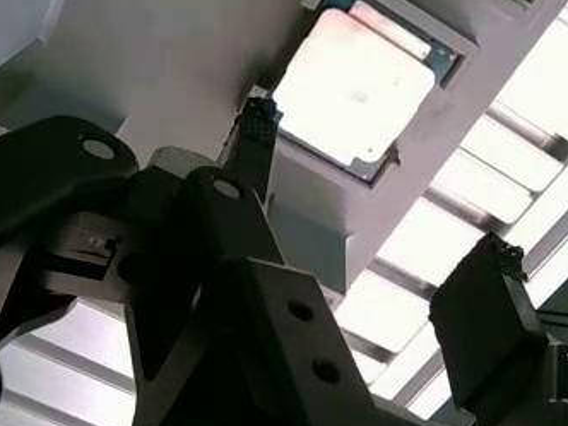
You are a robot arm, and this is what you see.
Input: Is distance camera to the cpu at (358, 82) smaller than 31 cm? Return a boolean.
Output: True
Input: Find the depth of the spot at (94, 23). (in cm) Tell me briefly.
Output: Depth: 23.4 cm.
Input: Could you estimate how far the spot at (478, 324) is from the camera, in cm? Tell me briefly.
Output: About 13.3 cm from the camera.
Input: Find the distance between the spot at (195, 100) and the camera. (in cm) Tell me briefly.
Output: Roughly 24.4 cm.
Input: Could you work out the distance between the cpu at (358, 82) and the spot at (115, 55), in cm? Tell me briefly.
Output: Somewhere around 8.4 cm.
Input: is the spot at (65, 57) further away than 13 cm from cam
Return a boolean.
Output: True
